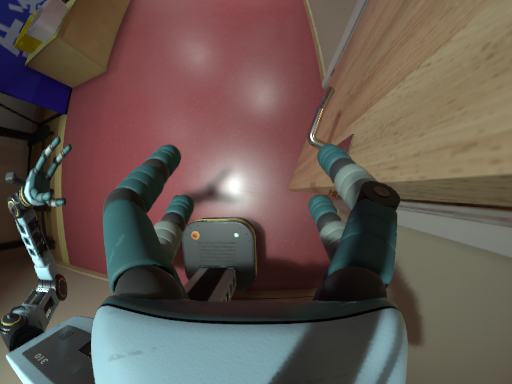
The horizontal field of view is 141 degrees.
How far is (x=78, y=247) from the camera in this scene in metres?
1.51

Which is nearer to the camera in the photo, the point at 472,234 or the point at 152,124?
the point at 472,234

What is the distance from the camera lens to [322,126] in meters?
0.72

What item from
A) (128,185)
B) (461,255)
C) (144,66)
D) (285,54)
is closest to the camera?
(128,185)

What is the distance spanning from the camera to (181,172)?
4.633ft

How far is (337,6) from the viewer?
747mm

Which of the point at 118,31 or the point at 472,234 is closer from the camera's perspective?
the point at 472,234

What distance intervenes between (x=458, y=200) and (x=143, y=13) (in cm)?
276.6

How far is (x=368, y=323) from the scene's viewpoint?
0.03 metres

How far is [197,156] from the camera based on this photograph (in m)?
1.40

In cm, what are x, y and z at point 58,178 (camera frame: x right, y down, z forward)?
(-214.4, -14.7, 153.5)

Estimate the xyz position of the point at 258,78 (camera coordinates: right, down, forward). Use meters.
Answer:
(0.018, -0.828, 1.365)

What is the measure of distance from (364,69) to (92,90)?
236.5 cm

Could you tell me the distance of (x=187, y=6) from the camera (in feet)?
4.63

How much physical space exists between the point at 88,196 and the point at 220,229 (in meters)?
1.41

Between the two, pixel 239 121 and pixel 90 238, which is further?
pixel 90 238

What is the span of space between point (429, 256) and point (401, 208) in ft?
0.65

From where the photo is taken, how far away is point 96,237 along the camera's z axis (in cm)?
148.8

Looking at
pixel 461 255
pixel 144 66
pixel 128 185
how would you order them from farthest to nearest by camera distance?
pixel 144 66, pixel 461 255, pixel 128 185

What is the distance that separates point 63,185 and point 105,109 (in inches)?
37.01

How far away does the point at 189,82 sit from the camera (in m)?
1.41

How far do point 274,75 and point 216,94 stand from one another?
1.468ft

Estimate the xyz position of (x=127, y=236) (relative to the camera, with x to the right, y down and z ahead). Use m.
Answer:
(-0.037, 0.013, 0.051)
